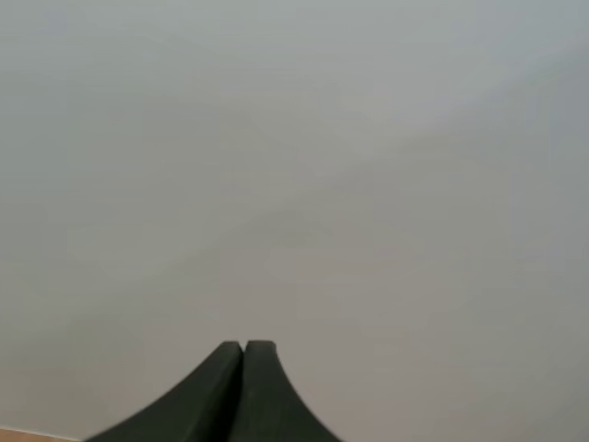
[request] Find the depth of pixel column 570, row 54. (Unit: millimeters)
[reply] About 272 mm
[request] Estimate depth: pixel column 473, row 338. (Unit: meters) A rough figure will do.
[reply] About 0.36 m
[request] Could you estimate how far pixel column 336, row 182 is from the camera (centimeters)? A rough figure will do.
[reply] About 32 cm
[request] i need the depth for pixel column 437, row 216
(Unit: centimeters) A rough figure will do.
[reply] About 32 cm
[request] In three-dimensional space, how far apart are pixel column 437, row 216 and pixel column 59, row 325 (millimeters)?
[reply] About 331 mm
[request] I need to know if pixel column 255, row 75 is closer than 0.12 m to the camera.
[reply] No
